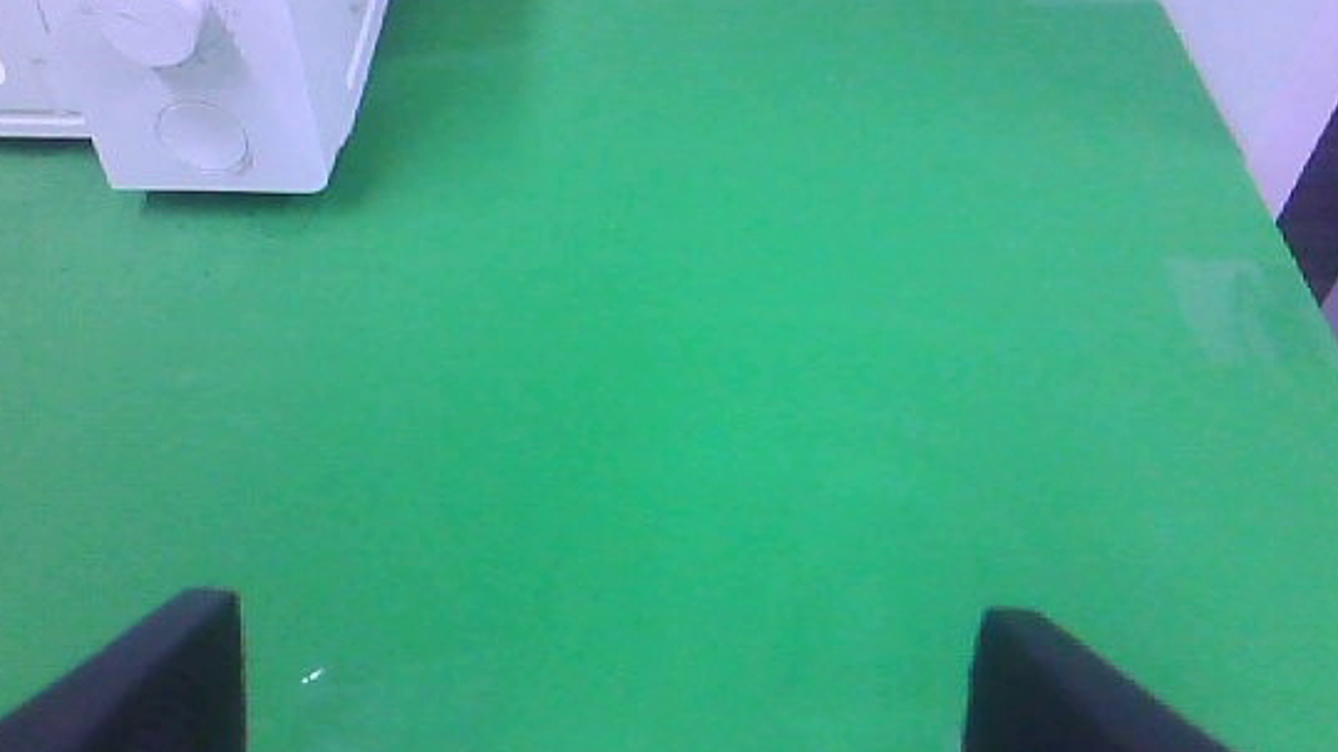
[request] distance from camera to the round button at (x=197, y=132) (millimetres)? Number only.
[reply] 507
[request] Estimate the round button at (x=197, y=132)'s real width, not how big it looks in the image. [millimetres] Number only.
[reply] 36
